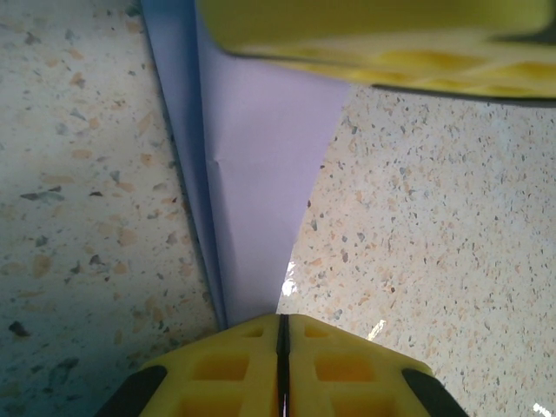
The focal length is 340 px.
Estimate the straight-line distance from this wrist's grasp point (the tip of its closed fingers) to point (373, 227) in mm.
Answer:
50

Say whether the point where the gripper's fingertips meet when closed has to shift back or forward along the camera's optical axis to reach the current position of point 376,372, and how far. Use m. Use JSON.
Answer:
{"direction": "back", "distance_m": 0.032}

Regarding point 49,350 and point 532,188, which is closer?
point 49,350

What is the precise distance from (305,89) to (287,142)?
0.02m

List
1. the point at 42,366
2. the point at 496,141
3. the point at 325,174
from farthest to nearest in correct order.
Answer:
the point at 496,141, the point at 325,174, the point at 42,366

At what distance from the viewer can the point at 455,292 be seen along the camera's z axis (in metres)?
0.15

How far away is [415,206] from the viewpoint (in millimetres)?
132

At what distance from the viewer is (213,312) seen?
86 millimetres

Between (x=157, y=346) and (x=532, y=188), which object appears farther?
(x=532, y=188)

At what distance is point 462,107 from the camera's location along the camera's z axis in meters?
0.15

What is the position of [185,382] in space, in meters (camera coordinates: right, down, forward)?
(-0.016, 0.030, 0.059)

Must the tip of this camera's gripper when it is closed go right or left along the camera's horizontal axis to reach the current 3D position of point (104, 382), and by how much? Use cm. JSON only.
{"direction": "left", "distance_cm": 3.9}

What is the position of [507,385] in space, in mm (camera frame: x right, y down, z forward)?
(117, 90, 170)

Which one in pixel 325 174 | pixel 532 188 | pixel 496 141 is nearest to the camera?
pixel 325 174

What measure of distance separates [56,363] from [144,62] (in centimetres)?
6.7

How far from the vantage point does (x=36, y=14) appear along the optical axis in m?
0.07

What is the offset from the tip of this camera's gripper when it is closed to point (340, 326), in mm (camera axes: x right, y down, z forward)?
(19, 4, 16)

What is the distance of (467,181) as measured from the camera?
15.4 cm

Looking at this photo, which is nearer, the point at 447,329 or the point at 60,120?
the point at 60,120

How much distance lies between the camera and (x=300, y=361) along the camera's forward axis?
0.07 metres

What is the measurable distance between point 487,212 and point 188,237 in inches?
5.86

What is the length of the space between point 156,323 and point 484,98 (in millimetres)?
87

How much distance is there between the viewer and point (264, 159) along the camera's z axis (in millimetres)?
87

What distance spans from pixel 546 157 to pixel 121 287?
9.63 inches

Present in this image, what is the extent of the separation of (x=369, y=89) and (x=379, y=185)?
0.04 meters

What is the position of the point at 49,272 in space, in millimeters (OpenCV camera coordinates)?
(-46, 13, 67)

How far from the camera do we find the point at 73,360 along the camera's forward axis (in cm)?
6.9
